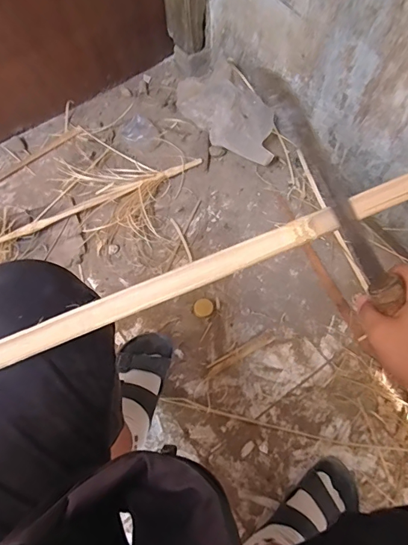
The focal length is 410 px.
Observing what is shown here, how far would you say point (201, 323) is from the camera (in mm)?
834

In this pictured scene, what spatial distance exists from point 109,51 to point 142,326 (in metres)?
0.705

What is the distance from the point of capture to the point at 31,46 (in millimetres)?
910

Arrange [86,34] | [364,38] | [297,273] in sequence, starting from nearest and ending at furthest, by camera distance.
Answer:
1. [364,38]
2. [297,273]
3. [86,34]

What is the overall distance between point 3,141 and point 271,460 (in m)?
0.953

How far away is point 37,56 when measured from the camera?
3.067ft

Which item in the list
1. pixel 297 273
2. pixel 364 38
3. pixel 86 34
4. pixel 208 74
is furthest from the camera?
pixel 208 74

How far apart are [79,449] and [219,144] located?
30.12 inches

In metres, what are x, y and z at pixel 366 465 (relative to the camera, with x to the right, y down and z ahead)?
(0.284, 0.336, 0.720)

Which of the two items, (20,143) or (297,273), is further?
(20,143)

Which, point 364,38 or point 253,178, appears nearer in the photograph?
point 364,38

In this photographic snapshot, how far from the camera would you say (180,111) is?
1046 mm

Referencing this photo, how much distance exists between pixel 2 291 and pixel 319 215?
12.18 inches

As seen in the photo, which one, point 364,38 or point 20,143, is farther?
point 20,143

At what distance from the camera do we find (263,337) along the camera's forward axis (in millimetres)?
820

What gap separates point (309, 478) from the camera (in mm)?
693

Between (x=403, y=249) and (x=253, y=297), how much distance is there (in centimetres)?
34.2

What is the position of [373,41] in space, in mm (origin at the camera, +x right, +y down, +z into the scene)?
(280, -381, 680)

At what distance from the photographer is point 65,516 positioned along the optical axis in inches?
10.98

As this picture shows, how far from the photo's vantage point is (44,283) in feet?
1.328

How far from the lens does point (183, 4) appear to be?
95.4 centimetres

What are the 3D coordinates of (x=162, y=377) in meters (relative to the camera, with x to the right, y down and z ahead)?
(-0.076, 0.192, 0.759)

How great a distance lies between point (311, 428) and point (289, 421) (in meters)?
0.041
